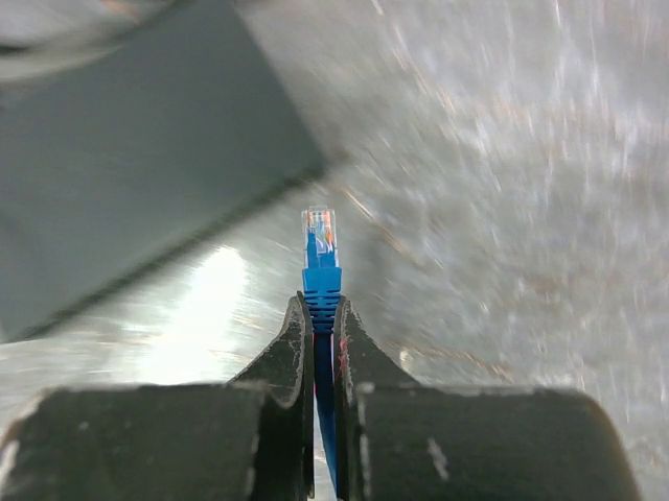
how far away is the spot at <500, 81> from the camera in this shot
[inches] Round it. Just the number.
8
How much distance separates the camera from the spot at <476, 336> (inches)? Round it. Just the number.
7
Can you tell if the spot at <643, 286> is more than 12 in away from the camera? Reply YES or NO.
NO.
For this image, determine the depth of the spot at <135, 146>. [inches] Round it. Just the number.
7
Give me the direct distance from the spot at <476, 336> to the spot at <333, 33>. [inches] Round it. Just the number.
6
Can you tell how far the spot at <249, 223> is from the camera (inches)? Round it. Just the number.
8
